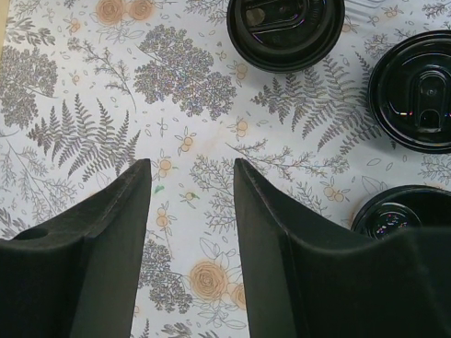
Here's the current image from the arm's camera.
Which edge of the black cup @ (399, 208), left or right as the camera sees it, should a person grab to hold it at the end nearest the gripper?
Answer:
Left
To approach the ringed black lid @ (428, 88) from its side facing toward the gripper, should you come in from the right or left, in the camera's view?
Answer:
Left
